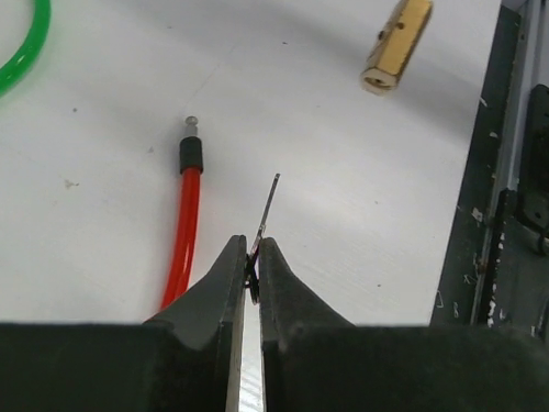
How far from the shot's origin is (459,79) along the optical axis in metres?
0.46

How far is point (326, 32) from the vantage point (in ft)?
1.40

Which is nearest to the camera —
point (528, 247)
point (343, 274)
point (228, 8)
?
point (343, 274)

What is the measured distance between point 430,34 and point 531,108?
135mm

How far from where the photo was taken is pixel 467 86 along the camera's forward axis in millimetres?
455

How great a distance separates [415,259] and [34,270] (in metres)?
0.27

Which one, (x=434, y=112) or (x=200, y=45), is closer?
(x=200, y=45)

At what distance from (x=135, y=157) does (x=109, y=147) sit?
0.77 inches

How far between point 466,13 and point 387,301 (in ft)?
1.32

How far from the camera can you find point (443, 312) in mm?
336

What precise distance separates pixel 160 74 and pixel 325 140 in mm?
146

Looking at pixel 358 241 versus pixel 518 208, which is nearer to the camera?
pixel 358 241

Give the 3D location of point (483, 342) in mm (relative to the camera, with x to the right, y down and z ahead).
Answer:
(17, 11, 35)

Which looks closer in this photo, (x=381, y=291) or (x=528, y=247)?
(x=381, y=291)

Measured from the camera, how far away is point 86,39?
333 millimetres

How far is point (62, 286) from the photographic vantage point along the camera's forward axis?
248mm

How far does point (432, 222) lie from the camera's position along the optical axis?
0.36m

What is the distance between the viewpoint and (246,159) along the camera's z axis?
1.073 feet

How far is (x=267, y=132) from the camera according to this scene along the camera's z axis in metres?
0.34

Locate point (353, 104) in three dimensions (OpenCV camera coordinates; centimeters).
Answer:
(7.2, -9.3, 38.9)

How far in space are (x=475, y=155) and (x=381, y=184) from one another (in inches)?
5.28

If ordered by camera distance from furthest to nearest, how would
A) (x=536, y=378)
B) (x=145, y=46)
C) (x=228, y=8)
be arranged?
(x=228, y=8)
(x=145, y=46)
(x=536, y=378)

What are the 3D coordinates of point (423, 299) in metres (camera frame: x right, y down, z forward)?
(0.110, 0.069, 0.321)
